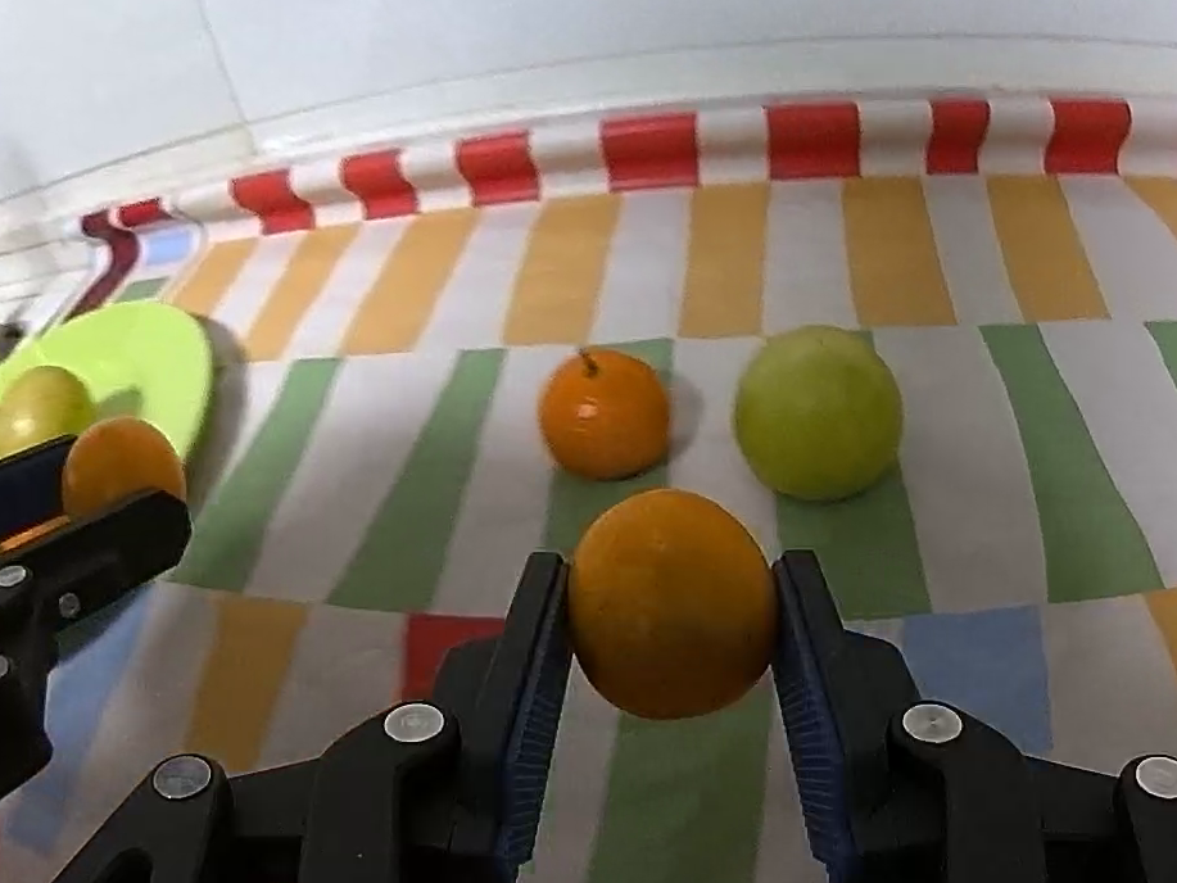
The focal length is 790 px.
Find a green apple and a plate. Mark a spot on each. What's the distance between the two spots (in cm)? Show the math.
Green apple: pixel (819, 401), depth ≈ 20.7 cm
Plate: pixel (141, 354), depth ≈ 31.4 cm
Offset in the image plane ≈ 28.9 cm
Depth offset = 31.4 − 20.7 = 10.7 cm
Distance = √(offset in the image plane² + depth offset²) = √(28.9² + 10.7²) = 30.8 cm
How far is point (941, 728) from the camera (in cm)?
7.5
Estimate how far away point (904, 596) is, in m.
0.199
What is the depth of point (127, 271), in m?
0.409
